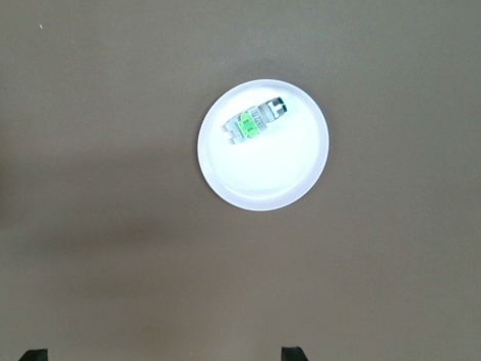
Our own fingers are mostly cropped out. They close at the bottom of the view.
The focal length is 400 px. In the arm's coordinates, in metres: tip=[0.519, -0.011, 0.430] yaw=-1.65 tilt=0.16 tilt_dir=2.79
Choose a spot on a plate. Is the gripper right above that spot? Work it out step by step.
Plate: pixel (264, 172)
Going straight down, the gripper lands at: (193, 174)
Error right in the image ≈ 0.106 m
Error up in the image ≈ 0.002 m
Image right, in the arm's axes = (cos(yaw), sin(yaw)) = (cos(-1.65), sin(-1.65)) = (-0.079, -0.997)
Image up, in the arm's axes = (-sin(yaw), cos(yaw)) = (0.997, -0.079)
Move = error right · image right + error up · image up = 0.106 · (-0.079, -0.997) + 0.002 · (0.997, -0.079) = (-0.006, -0.106) m
Goal = tip + move = (0.519, -0.011) + (-0.006, -0.106) = (0.513, -0.117) m
Distance to move = √((-0.006)² + (-0.106)²) = 0.106 m
Lined up (within 0.02 m)? 0.106 ≥ 0.02, so no
